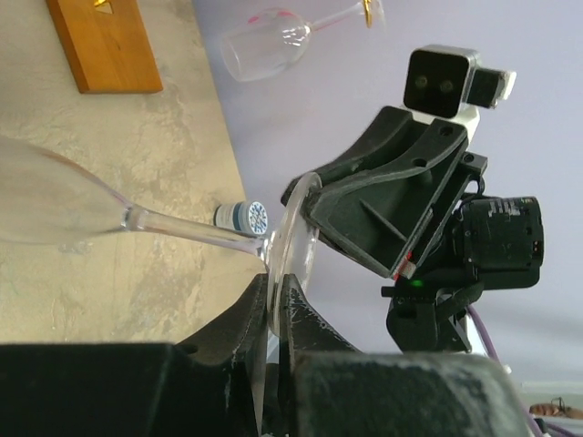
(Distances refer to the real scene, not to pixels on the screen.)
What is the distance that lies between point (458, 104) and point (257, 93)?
19.45 inches

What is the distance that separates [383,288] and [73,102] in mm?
400

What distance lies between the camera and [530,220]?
267mm

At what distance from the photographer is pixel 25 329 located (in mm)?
337

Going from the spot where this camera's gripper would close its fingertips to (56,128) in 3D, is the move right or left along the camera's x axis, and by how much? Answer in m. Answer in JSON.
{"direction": "left", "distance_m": 0.254}

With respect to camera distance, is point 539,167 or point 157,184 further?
point 539,167

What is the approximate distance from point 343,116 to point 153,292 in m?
0.419

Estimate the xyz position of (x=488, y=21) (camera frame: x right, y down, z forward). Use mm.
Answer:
(281, -292, 511)

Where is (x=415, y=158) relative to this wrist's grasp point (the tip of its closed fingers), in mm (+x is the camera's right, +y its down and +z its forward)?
(75, -60, 48)

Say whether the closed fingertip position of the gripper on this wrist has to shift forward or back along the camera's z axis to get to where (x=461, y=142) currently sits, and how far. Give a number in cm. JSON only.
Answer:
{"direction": "forward", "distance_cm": 6.0}

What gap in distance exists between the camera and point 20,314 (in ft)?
1.098

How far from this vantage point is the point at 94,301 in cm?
40.1

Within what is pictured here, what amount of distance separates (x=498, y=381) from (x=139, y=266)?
487 millimetres

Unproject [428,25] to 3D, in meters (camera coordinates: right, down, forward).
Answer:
(0.203, -0.301, 0.536)

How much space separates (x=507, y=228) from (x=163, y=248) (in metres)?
0.421

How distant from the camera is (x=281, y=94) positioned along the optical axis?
648mm

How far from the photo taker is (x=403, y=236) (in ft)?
0.652

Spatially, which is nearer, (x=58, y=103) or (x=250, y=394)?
(x=250, y=394)

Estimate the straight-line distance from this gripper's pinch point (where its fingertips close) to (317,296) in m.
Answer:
0.642

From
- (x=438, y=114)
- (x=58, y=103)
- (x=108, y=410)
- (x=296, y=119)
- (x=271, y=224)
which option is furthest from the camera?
(x=271, y=224)

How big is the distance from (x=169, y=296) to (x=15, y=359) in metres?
0.502

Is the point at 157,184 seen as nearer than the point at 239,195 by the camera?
Yes

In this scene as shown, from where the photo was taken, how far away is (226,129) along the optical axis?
0.669 meters

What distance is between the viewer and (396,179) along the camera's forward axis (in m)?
0.193

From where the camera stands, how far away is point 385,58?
0.570 m

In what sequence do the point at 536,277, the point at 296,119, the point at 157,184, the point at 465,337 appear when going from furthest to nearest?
the point at 296,119 → the point at 157,184 → the point at 465,337 → the point at 536,277

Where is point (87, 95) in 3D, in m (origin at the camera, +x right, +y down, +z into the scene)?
(-0.251, -0.152, 0.422)
